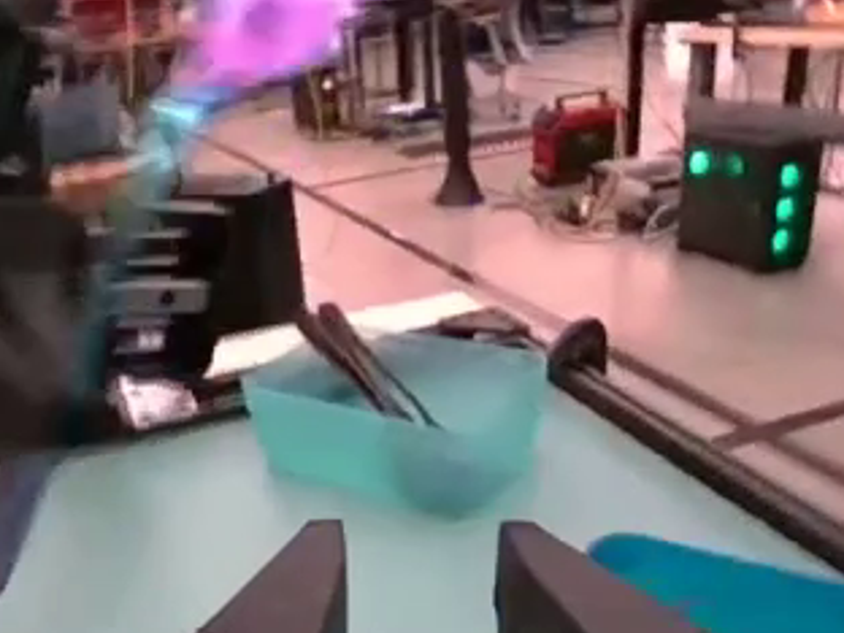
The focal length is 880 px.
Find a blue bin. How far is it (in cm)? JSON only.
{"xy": [436, 472], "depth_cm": 54.8}
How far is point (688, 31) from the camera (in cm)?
355.2
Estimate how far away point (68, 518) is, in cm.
59.9
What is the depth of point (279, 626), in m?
0.07
